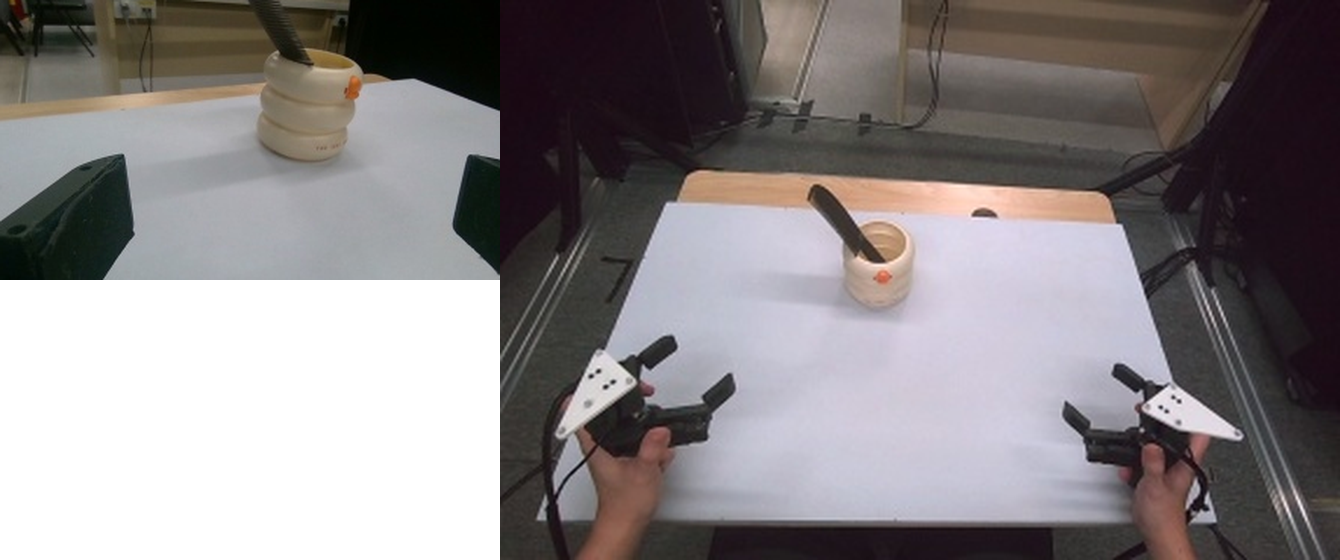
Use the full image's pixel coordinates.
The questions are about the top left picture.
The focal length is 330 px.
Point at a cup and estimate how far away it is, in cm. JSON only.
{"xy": [308, 103], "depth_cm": 31.9}
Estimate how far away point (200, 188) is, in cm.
29.1
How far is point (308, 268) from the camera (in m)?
0.228
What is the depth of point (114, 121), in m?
0.380
